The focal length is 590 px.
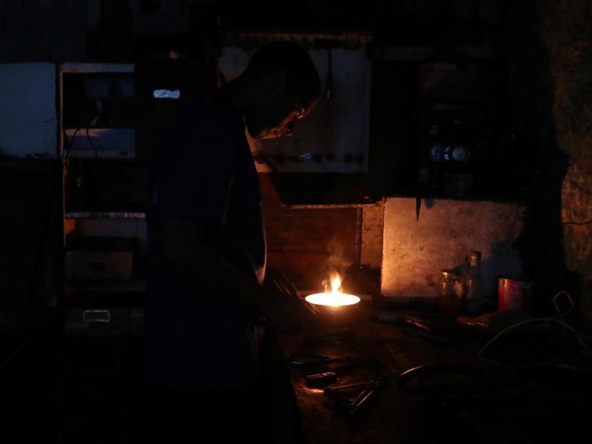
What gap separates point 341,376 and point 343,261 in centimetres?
137

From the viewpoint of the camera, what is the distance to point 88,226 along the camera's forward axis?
126 inches

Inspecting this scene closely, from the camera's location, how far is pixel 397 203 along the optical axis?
2.60 m

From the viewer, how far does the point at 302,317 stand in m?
1.57

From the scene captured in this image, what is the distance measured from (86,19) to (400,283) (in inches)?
89.0

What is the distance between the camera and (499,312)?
2.15 metres

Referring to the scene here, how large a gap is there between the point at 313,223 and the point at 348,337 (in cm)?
102

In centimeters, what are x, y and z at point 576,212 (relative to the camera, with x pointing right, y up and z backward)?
(110, 4, -232)

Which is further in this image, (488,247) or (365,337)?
(488,247)

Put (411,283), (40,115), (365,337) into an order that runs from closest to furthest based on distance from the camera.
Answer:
1. (365,337)
2. (411,283)
3. (40,115)

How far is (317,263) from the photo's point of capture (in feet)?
9.80

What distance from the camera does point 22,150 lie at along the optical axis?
310cm

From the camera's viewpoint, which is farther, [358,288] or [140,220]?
[140,220]

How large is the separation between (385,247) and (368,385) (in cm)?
112

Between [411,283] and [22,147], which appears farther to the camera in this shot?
[22,147]

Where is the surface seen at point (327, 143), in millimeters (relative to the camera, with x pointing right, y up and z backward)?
(152, 382, -2844)

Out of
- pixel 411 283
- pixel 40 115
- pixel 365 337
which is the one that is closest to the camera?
pixel 365 337

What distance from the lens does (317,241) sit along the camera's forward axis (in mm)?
2987

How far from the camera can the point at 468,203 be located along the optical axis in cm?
261

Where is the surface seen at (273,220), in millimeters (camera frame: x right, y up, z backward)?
(-114, 9, -2967)

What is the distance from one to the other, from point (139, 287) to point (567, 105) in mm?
2119

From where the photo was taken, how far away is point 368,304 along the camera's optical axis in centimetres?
261

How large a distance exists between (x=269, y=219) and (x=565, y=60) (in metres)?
1.49
